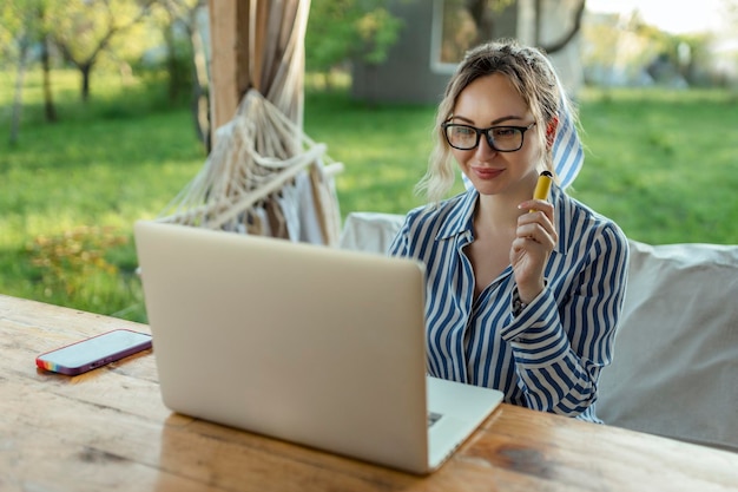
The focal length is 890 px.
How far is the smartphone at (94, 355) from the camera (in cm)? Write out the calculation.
Edges: (41, 370), (147, 334)
Physical size across the line of sight ~ 19.9 cm
Size in the image = sqrt((147 - 41)**2 + (370 - 334)**2) = 112 px
Distance = focal length * physical size / size in the image = 890 * 19.9 / 112 = 158.1 cm
